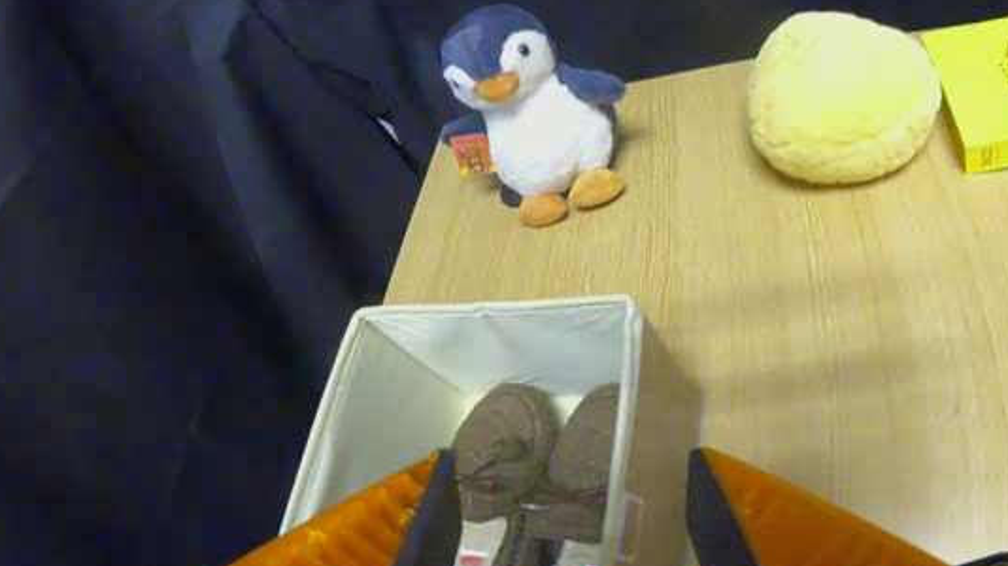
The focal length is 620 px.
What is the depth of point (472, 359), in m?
0.397
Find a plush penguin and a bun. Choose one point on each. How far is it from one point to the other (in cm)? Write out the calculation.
Plush penguin: at (535, 117), depth ≈ 53.0 cm
Bun: at (842, 97), depth ≈ 41.6 cm
Offset across the image ≈ 23.0 cm
Depth offset = 53.0 − 41.6 = 11.4 cm
Distance = √(offset across the image² + depth offset²) = √(23.0² + 11.4²) = 25.7 cm
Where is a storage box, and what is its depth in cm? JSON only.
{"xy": [399, 395], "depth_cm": 38.9}
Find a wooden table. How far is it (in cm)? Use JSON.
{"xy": [1005, 357], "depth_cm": 33.6}
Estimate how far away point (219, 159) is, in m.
0.785
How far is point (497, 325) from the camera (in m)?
0.347
